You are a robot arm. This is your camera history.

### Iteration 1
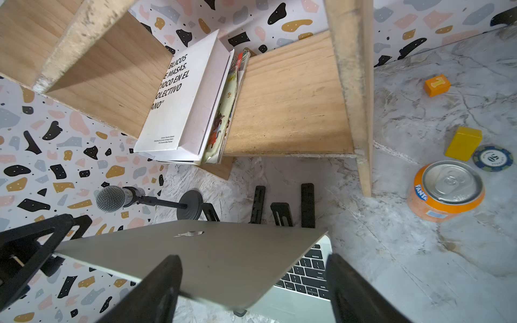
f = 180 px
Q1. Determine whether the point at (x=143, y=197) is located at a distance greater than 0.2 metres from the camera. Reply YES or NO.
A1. YES

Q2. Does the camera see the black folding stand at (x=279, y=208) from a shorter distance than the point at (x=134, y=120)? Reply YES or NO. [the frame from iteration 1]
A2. YES


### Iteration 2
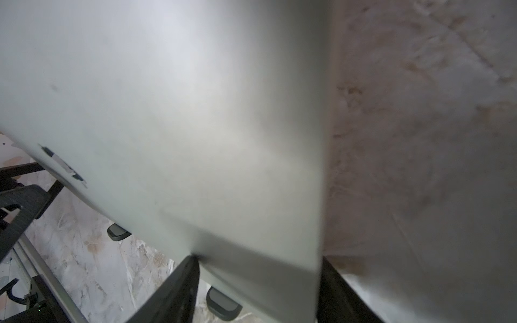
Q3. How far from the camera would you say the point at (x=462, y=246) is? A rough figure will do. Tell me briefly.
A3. Close to 0.09 metres.

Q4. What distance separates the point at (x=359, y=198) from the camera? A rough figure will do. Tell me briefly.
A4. Somewhere near 0.11 metres.

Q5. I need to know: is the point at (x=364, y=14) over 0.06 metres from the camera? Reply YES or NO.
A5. YES


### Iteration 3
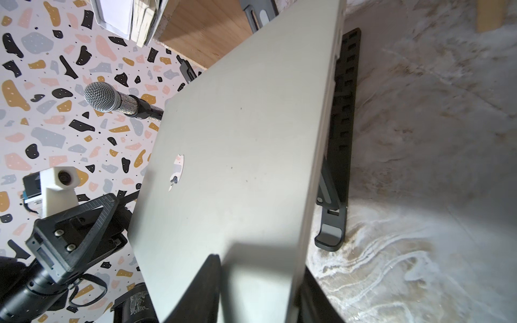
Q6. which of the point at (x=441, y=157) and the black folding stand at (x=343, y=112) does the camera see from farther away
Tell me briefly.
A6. the black folding stand at (x=343, y=112)

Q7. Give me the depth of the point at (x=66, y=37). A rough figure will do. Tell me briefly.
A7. About 0.55 metres from the camera.

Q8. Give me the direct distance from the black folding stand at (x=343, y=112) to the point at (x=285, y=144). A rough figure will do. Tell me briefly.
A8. Approximately 0.19 metres.

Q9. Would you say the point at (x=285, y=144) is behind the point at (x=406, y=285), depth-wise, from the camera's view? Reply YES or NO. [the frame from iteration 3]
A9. NO

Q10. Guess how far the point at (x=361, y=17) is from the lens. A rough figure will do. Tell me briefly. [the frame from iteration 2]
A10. It's about 0.12 metres away.

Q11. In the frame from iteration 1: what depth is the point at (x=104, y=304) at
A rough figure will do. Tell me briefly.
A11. Around 0.62 metres.

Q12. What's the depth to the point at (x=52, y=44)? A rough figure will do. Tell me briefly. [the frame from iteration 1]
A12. The point at (x=52, y=44) sits about 0.26 metres away.

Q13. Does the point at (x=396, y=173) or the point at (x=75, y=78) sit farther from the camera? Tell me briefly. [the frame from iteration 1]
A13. That's the point at (x=396, y=173).

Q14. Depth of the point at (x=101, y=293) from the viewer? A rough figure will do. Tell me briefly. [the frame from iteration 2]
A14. It's roughly 0.26 metres from the lens.

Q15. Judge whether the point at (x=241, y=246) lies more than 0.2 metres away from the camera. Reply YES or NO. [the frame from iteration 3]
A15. NO

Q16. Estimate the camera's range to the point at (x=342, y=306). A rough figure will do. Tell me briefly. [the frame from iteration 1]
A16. Around 0.08 metres.

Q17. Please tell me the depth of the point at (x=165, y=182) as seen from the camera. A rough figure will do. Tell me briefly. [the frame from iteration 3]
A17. It's about 0.20 metres away.

